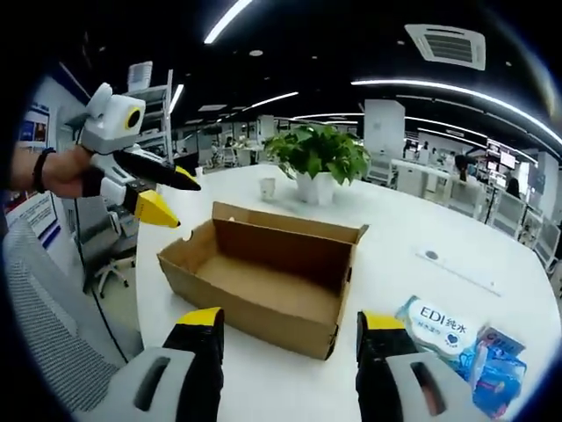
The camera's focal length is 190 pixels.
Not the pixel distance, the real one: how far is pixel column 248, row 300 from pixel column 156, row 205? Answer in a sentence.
Measured in 3D, the distance from pixel column 248, row 300 to pixel column 156, row 205 is 13 cm.
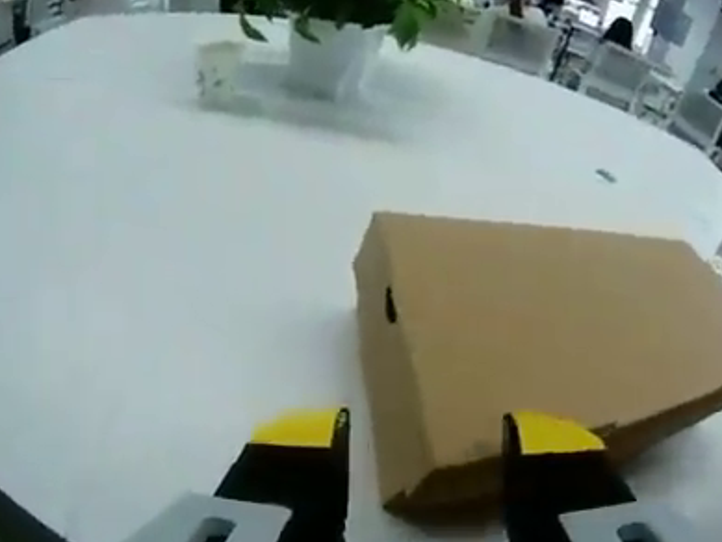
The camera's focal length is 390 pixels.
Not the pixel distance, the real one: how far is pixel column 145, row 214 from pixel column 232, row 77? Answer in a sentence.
Measured in 3D, the distance from pixel column 145, row 214 to pixel column 232, row 77 is 27 cm.
